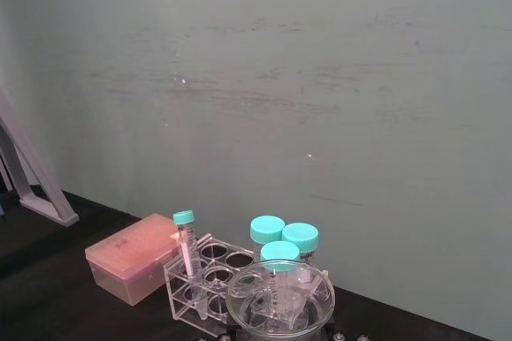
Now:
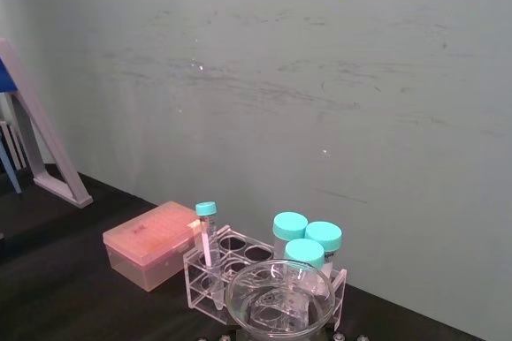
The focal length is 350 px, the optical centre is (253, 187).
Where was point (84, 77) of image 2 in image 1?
[70, 97]
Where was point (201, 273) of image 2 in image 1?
[183, 283]
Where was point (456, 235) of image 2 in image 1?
[446, 231]
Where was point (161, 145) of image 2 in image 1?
[149, 160]
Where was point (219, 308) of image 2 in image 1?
[204, 318]
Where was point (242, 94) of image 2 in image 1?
[225, 105]
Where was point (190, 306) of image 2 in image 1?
[175, 317]
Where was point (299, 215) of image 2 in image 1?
[276, 218]
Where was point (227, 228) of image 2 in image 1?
[209, 236]
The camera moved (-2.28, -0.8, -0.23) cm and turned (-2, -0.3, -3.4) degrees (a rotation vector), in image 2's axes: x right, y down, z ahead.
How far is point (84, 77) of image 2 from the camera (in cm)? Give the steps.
Same point in image 1: (70, 97)
Lens distortion: small
With the camera's turn undone = (70, 97) rotated by (2, 0.3, 3.4) degrees = (77, 73)
Shift in x = 77 − 84 = -7 px, too small to triangulate
Depth by eye ≈ 108.3 cm
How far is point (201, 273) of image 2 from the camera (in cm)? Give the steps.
Same point in image 1: (183, 283)
Lens distortion: small
With the camera's turn undone = (183, 283) rotated by (2, 0.3, 3.4) degrees = (180, 266)
Shift in x = 180 − 201 = -21 px
Pixels from centre = 180 − 253 = -73 px
Depth = (focal length × move right − pixels from centre × move ahead) ÷ shift = (350 × (-2.28) − (-73) × (-0.23)) ÷ (-21) = (-798 − 16.79) ÷ (-21) = -814.79 ÷ (-21) = 38.8 cm
